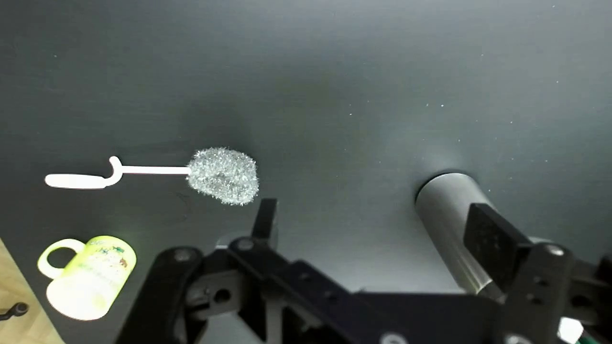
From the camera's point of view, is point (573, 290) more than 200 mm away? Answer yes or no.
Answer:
No
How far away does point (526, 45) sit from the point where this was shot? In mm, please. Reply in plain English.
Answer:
The z-distance from the camera to point (526, 45) is 428 mm.
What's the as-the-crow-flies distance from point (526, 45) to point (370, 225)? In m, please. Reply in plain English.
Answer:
Measured point to point, point (526, 45) and point (370, 225) are 0.322 m apart.
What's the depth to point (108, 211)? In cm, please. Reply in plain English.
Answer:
Relative to the camera, point (108, 211) sits at a depth of 54.9 cm.
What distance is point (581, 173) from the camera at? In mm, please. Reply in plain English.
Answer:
The range from the camera to point (581, 173) is 515 mm.
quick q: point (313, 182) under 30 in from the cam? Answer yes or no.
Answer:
Yes
